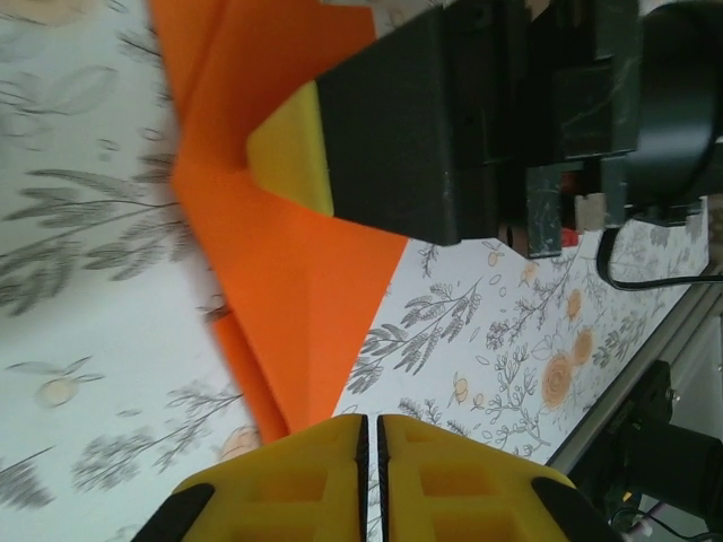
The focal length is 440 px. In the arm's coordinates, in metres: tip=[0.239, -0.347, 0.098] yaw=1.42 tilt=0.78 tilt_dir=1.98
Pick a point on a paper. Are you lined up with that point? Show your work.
Paper: at (294, 282)
Where the gripper would land if lowered vertically: (225, 358)
Gap right in the picture ≈ 0.027 m
Gap up in the picture ≈ 0.025 m
Picture right, in the arm's axes = (cos(yaw), sin(yaw)) = (cos(1.42), sin(1.42)) = (0.150, 0.989)
Picture up, in the arm's axes = (-sin(yaw), cos(yaw)) = (-0.989, 0.150)
Move = gap right · picture right + gap up · picture up = 0.027 · (0.150, 0.989) + 0.025 · (-0.989, 0.150) = (-0.021, 0.030) m
Goal = tip + move = (0.239, -0.347) + (-0.021, 0.030) = (0.218, -0.317) m
Length of the move = √((-0.021)² + 0.030²) = 0.037 m
Lined up (within 0.02 m)? 0.037 ≥ 0.02, so no
